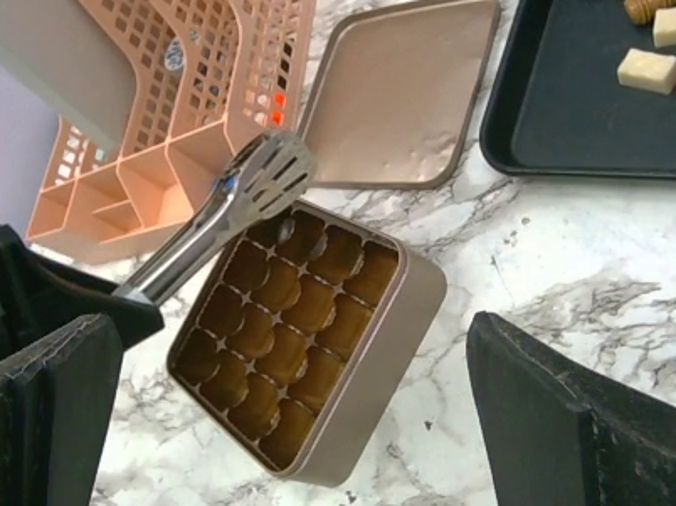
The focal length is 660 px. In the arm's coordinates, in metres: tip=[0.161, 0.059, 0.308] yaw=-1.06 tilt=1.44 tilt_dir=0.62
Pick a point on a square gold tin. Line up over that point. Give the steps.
Square gold tin: pixel (370, 384)
Where the gripper would land: (656, 498)
Offset right in the image: about -0.158 m
Offset up in the image: about 0.090 m
Image right, in the arm's axes = (cos(yaw), sin(yaw)) = (cos(-1.06), sin(-1.06)) = (0.489, -0.872)
Image up, in the arm's axes = (-sin(yaw), cos(yaw)) = (0.872, 0.489)
Move = offset right * image right + offset up * image up = -0.158 * (0.489, -0.872) + 0.090 * (0.872, 0.489) = (0.001, 0.182) m
Target = tip + move = (0.161, 0.059) + (0.001, 0.182) = (0.162, 0.241) m
Distance to move = sqrt(0.001^2 + 0.182^2) = 0.182 m
Lined up to begin with (within 0.02 m)? 0.182 >= 0.02, so no
